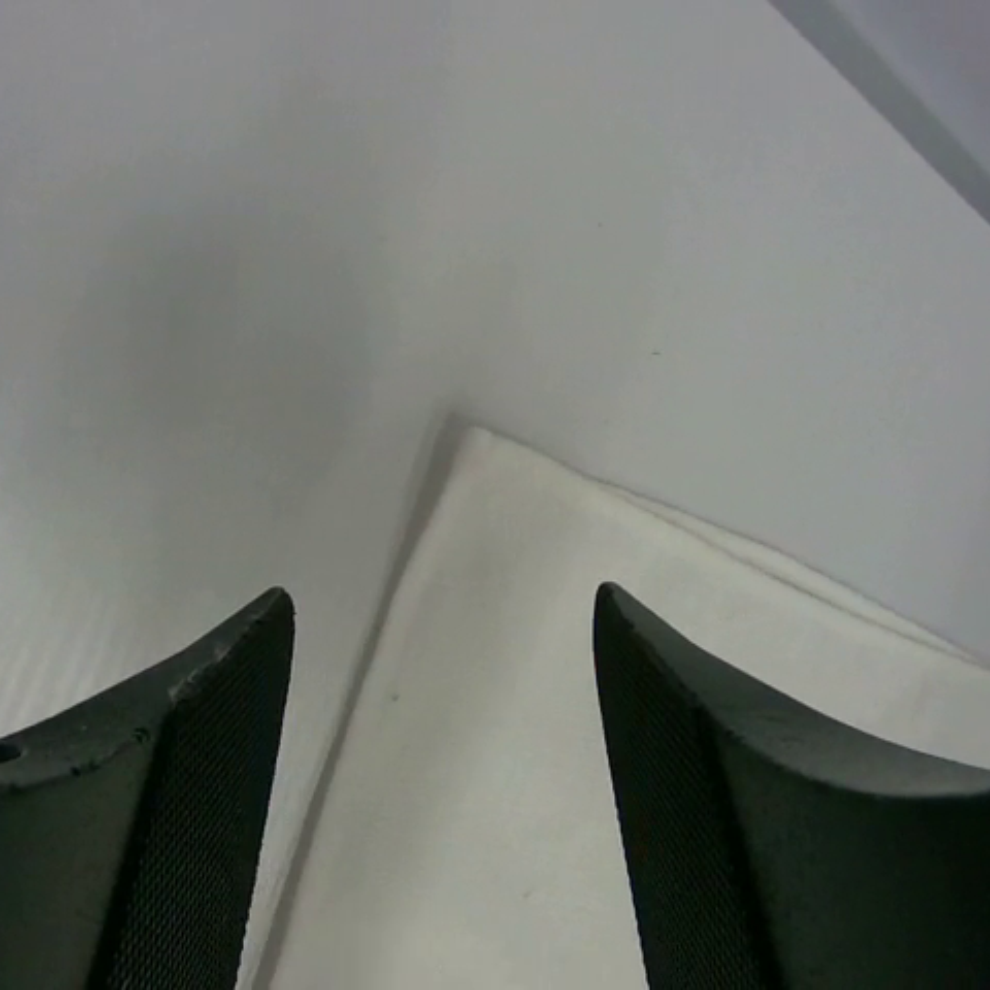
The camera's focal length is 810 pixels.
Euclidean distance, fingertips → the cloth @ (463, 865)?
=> 4.9 in
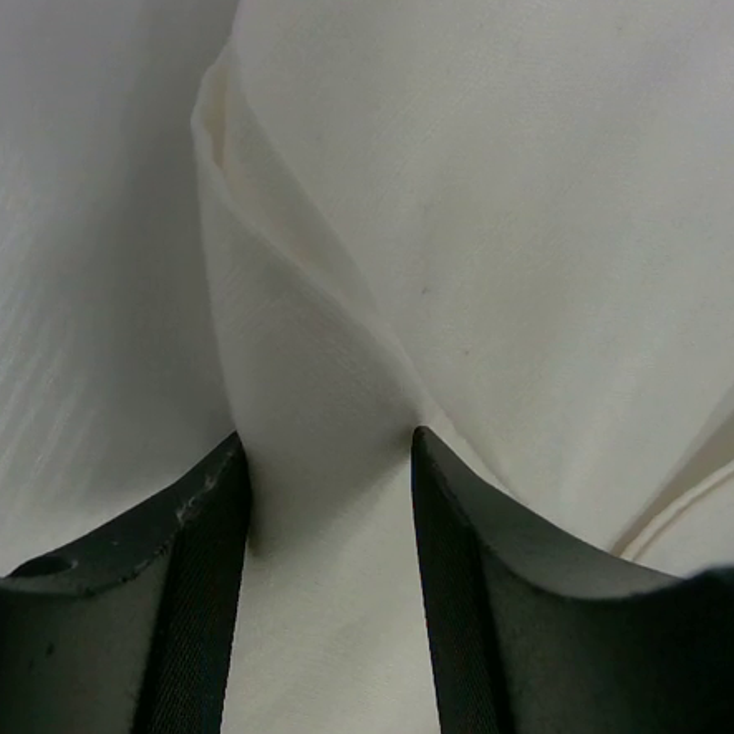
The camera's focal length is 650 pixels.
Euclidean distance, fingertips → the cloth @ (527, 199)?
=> 2.9 in
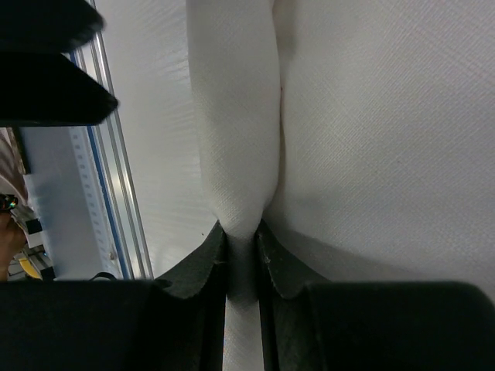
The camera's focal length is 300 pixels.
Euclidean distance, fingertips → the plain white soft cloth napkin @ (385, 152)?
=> 3.0 in
